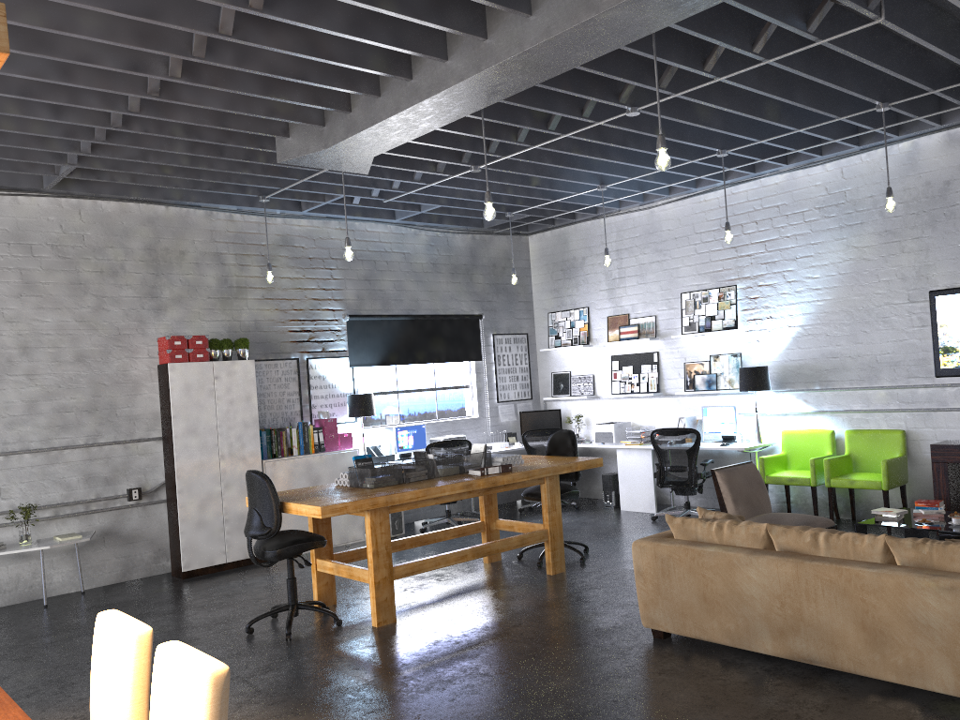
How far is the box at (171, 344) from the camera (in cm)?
803.0
